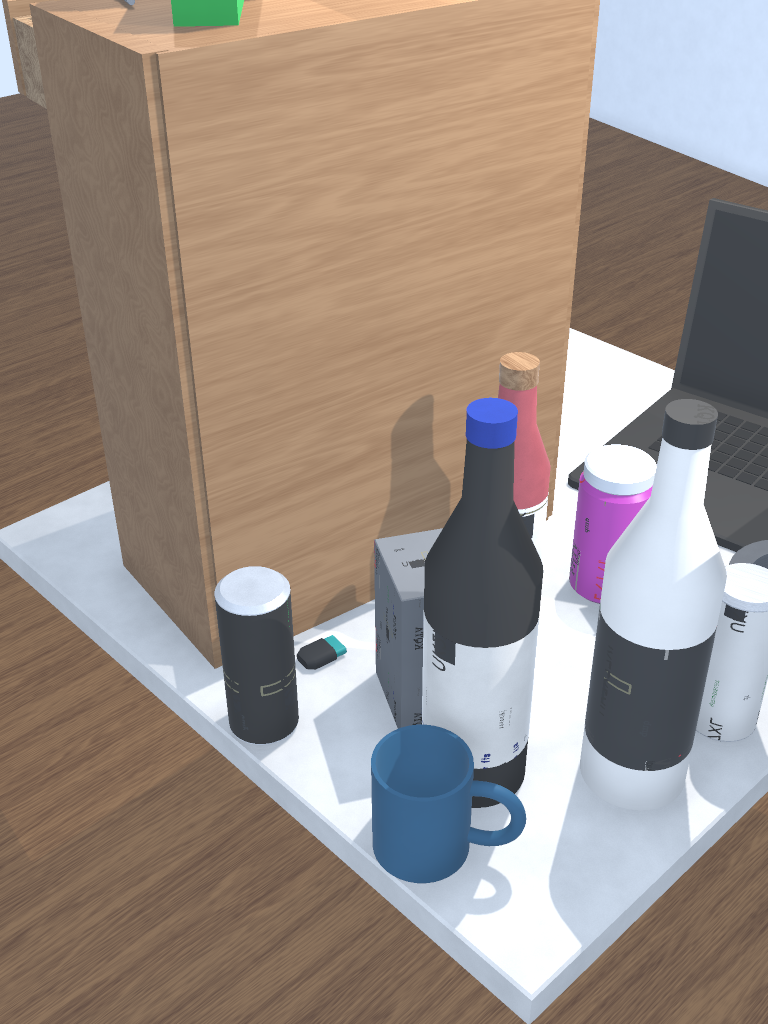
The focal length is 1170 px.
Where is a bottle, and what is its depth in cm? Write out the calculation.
Location: (656, 627)
Endpoints: (602, 592), (718, 615)
Span in pixels = √((718 - 602)² + (615 - 592)²) = 118 px
Real span ≈ 7.3 cm
Distance from the camera = focal length × real span / span in pixels = 1170 × 7.3 / 118 = 72.4 cm
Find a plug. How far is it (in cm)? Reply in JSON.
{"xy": [320, 652], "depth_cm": 94.7}
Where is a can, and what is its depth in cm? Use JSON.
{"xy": [737, 657], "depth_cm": 82.7}
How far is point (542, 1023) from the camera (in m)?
1.576
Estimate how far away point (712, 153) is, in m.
4.399
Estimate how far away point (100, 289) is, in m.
0.865
